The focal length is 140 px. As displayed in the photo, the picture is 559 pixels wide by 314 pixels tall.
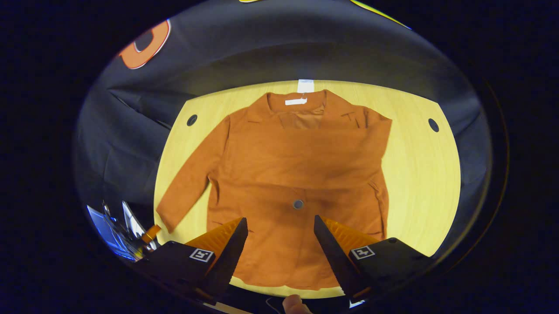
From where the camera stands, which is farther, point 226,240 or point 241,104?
point 241,104

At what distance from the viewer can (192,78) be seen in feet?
1.067

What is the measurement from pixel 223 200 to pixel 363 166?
31.9 cm

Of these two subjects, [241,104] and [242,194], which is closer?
[242,194]

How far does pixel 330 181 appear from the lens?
253 mm

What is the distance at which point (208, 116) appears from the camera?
1.411 feet

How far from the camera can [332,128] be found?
0.301m

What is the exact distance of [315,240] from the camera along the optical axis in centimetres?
23.4

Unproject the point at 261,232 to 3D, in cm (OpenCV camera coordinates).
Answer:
(-4.0, 17.5, 26.2)

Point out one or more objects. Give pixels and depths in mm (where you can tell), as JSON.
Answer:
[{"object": "yellow wooden table", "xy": [419, 174]}, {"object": "rust-orange jacket", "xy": [296, 174], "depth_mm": 278}]

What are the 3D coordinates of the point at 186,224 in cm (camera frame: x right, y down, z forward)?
(-28.6, 22.3, 31.5)

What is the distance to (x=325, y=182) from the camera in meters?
0.256

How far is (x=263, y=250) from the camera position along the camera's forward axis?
0.805ft

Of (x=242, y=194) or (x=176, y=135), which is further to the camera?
(x=176, y=135)

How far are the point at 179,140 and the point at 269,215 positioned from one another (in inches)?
17.87

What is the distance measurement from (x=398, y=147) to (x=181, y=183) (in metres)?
0.614

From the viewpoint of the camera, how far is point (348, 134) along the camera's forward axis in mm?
284

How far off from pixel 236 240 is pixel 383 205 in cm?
28.8
